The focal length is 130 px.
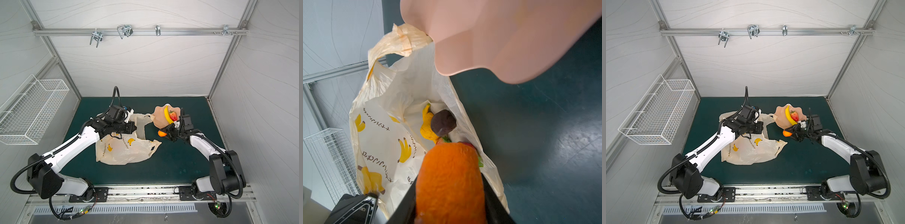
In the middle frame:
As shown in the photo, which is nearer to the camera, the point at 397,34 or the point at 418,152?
the point at 397,34

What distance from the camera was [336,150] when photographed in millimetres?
600

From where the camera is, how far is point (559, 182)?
16.0 centimetres

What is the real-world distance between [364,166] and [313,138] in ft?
2.011

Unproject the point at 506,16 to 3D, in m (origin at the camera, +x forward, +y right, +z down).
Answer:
(0.102, 0.044, -0.073)

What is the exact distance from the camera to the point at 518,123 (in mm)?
174

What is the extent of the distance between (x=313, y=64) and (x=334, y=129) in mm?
287

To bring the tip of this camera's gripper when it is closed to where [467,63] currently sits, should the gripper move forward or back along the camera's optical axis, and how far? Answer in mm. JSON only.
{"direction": "forward", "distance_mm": 27}

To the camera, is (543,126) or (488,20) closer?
(488,20)

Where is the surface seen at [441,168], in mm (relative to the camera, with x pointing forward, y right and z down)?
(74, -6, 31)

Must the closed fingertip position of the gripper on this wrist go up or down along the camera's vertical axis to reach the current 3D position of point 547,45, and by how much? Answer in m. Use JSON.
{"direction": "up", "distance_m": 0.080}

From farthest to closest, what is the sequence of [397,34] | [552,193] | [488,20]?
[552,193] > [397,34] > [488,20]

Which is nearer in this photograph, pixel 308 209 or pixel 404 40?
pixel 404 40

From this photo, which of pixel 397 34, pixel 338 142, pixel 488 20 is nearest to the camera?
pixel 488 20

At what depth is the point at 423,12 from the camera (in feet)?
0.528

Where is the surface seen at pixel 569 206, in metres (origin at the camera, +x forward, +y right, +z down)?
(0.162, 0.143, 0.110)

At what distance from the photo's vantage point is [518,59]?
7.9cm

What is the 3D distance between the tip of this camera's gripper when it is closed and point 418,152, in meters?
0.317

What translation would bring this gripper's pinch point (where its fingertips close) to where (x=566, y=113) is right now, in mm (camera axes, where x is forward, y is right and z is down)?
(30, 114, -46)

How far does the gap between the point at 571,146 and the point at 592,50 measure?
0.087 meters

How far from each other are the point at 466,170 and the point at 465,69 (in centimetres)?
8.7

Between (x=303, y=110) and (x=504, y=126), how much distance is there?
86.9 centimetres

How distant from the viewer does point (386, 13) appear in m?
0.431

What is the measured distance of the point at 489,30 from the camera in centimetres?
11.4

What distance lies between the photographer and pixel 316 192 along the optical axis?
55.8 centimetres

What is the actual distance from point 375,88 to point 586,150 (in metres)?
0.259

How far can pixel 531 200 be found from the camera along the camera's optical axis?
211mm
